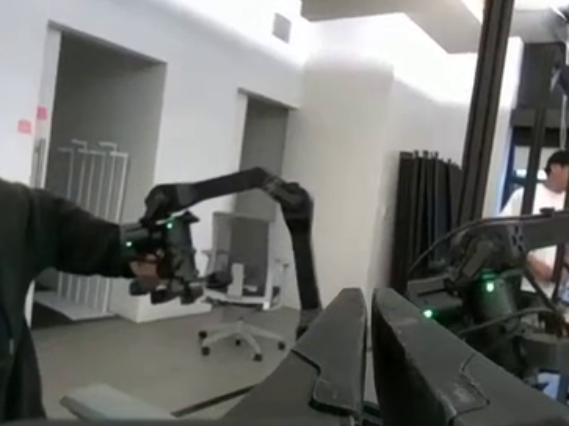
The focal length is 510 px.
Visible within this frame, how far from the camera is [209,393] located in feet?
10.050

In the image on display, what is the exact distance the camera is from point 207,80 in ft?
14.048

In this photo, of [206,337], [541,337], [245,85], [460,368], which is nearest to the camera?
[460,368]

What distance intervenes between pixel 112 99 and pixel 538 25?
3612 mm

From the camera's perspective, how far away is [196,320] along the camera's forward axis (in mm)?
4471

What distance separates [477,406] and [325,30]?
5.196m

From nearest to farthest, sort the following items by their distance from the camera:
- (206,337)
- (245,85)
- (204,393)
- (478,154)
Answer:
1. (478,154)
2. (204,393)
3. (206,337)
4. (245,85)

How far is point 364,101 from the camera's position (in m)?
4.647

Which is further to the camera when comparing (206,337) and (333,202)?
(333,202)

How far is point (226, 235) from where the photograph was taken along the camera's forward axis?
3788 mm

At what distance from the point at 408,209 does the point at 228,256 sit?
1974mm

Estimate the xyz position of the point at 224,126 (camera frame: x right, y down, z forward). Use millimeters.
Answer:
(-495, -743, 4455)

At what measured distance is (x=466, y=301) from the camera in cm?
61.0

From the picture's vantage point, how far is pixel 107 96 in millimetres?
4150

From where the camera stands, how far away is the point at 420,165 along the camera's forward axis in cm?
480.1

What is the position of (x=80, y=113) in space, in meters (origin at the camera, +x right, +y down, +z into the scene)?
(-1.598, -0.785, 4.208)

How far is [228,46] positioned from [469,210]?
155.04 inches

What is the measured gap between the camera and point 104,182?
4.156m

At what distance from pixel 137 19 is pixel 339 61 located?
1867mm

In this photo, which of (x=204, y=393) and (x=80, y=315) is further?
(x=80, y=315)

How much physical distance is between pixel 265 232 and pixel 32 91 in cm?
173.7

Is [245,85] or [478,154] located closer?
[478,154]

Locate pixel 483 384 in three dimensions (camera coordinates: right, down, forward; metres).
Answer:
(0.026, 0.022, 0.063)
